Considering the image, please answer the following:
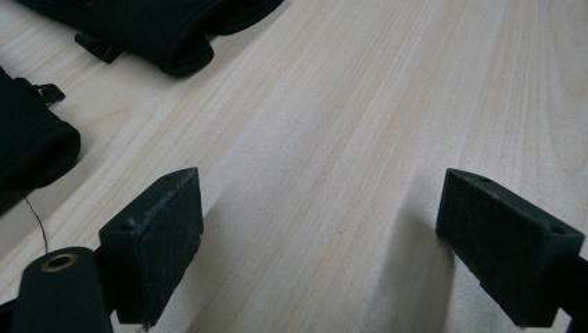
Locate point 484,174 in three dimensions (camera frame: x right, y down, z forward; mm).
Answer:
(73, 3, 115)

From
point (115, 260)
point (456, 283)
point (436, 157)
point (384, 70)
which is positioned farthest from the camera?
point (384, 70)

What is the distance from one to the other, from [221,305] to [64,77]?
12.5 centimetres

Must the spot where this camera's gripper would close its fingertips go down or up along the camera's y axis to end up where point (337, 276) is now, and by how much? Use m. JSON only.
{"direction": "down", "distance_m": 0.028}

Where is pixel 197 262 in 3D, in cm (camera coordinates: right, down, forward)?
(-3.2, 3.2, 9.9)

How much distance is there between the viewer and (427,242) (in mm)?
103

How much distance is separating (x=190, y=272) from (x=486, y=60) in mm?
159

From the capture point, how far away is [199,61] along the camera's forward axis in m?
0.136

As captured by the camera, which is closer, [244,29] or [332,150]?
[332,150]

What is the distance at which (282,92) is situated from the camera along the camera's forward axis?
133 millimetres

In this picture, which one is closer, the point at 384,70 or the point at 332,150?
the point at 332,150

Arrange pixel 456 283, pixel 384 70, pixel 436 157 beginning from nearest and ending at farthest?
1. pixel 456 283
2. pixel 436 157
3. pixel 384 70

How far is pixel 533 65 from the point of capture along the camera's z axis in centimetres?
14.2

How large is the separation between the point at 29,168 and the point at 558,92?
0.218m

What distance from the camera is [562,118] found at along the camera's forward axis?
0.420ft

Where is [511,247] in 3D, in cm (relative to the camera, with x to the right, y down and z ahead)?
(4.8, 1.8, 6.6)

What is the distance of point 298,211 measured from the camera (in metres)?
0.108

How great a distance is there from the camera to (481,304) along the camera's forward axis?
0.309 ft

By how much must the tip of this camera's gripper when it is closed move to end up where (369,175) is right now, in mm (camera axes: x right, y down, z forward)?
(19, -4, 1)

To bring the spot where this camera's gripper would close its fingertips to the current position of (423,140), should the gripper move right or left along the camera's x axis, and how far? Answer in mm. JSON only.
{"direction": "right", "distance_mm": 43}

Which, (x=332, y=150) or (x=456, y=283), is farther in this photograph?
(x=332, y=150)

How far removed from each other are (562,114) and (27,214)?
21.5 centimetres

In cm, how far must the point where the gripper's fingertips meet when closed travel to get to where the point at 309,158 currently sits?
1.2

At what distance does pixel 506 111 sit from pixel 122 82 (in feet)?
0.559

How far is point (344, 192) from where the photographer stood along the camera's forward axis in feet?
0.365

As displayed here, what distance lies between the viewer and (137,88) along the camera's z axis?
134mm

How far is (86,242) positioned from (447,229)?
11.8 cm
